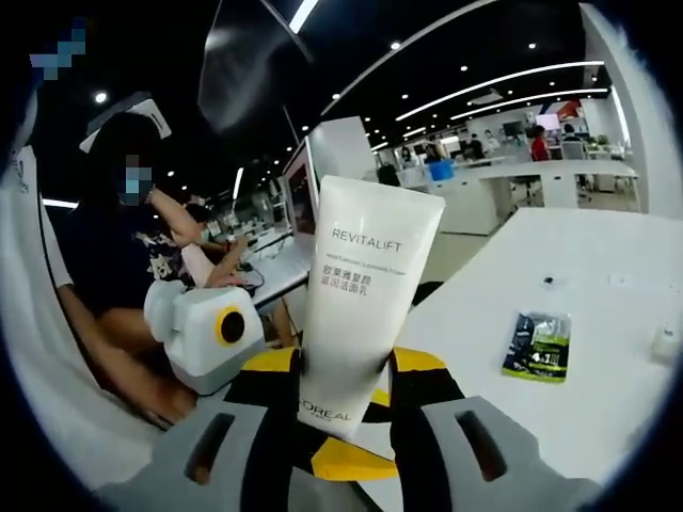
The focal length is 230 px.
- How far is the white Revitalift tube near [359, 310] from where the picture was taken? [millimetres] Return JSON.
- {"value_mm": 80}
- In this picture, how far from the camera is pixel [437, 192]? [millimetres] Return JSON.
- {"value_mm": 2744}
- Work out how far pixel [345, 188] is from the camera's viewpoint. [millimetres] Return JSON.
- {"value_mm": 79}
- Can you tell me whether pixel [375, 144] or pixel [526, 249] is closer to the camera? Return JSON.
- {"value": "pixel [526, 249]"}
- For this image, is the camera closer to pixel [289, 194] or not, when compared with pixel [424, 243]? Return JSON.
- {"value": false}
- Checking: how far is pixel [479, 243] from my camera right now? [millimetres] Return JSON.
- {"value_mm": 2312}
